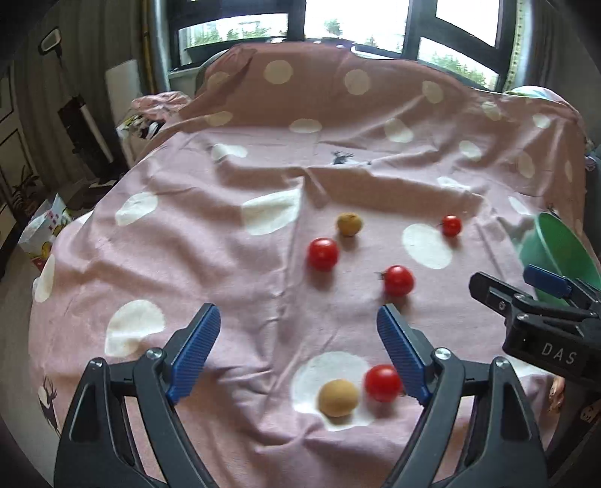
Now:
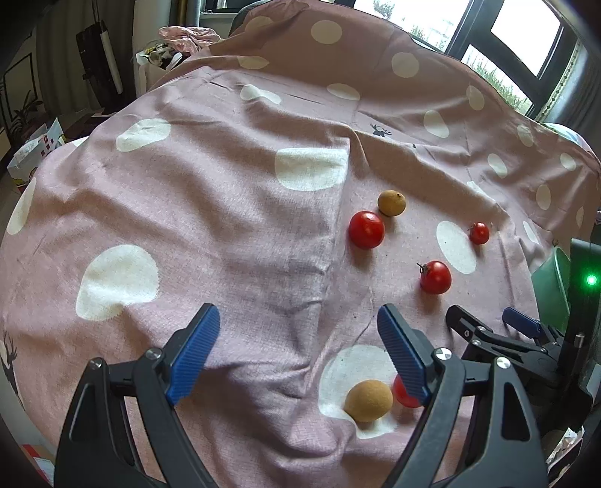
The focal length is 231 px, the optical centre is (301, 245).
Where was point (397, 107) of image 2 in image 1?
[356, 126]
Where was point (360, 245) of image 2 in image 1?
[319, 268]
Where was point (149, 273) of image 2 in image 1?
[156, 318]
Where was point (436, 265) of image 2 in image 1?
[394, 269]
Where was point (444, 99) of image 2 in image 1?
[401, 103]
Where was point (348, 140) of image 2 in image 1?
[301, 178]
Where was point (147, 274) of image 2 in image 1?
[155, 319]
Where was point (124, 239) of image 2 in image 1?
[135, 296]
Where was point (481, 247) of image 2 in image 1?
[457, 237]
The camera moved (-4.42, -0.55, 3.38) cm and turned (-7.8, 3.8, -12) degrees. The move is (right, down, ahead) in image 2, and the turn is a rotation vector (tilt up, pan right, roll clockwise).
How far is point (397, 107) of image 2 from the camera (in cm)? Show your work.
Match in image 1: (356, 126)
Lens distortion: too large to triangulate
Estimated depth ≈ 36.2 cm
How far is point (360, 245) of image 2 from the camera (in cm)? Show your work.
Match in image 1: (319, 268)
Lens distortion: small
Without the rotation = (319, 268) rotated by (7.8, -3.8, 12) degrees = (302, 238)
Shift in x = 302 − 360 = -58 px
Pixels from centre = 302 − 301 = 1 px
Depth = (focal length × move right − pixels from centre × move ahead) ÷ shift = (231 × (-4.42) − 1 × 3.38) ÷ (-58) = (-1021.02 − 3.38) ÷ (-58) = -1024.4 ÷ (-58) = 17.7 cm
